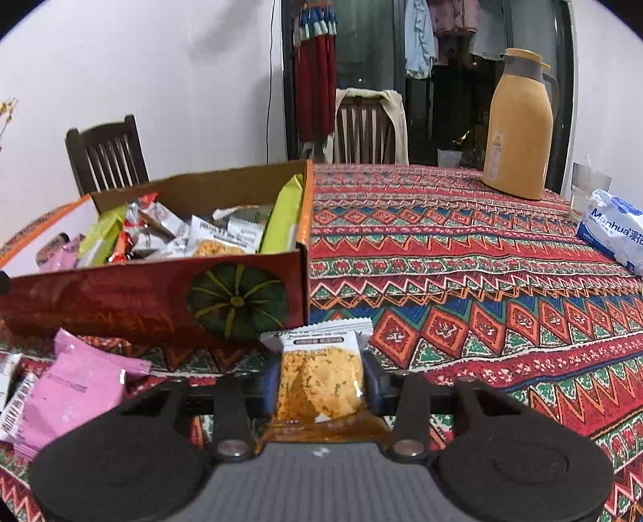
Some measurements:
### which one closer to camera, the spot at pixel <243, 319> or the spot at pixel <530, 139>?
spot at pixel <243, 319>

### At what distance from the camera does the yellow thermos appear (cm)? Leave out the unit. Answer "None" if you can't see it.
41.0

